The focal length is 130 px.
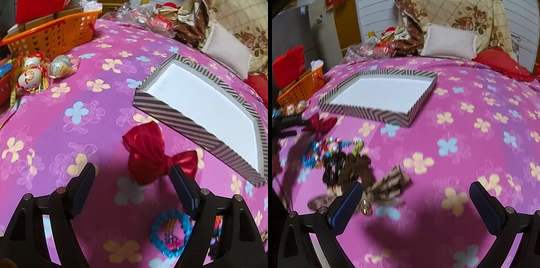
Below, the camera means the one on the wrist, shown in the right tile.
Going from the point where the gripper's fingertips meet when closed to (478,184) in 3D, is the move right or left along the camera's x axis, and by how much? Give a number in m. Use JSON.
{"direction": "right", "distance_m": 0.051}

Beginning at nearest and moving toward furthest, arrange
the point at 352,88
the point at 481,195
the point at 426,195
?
the point at 481,195, the point at 426,195, the point at 352,88

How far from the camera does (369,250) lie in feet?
0.347

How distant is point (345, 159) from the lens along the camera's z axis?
0.613 ft

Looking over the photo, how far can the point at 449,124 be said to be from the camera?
0.796ft

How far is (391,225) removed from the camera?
0.131m

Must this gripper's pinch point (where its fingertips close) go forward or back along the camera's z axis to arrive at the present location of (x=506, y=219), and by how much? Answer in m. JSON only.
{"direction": "back", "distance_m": 0.080}

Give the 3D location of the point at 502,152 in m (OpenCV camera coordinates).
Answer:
(0.176, 0.029, 0.182)

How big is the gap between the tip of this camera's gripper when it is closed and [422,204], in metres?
0.049

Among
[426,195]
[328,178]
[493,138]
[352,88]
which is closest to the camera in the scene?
[426,195]

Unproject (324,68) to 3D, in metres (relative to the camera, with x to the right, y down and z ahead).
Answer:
(-1.176, -0.971, 1.382)

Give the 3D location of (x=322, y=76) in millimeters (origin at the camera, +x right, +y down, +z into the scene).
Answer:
(-464, -328, 543)

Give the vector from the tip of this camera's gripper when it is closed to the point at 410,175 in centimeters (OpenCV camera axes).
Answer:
(-0.2, 1.2, 5.4)

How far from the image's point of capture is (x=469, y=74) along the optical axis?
0.441 meters

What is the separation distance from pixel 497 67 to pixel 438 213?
77.1 centimetres

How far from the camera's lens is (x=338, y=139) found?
23.6 cm

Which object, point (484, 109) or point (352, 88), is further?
point (352, 88)

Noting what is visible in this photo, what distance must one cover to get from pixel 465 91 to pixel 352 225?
1.364ft

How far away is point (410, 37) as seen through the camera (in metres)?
0.801

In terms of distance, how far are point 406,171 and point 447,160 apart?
0.214 feet

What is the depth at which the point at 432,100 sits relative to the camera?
1.014 feet

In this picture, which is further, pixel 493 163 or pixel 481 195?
pixel 493 163

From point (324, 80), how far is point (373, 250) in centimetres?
77.3

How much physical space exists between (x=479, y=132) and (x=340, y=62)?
1.739 meters

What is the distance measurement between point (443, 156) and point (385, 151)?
97mm

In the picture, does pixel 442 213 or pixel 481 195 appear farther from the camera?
pixel 442 213

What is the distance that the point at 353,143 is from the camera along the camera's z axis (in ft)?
0.767
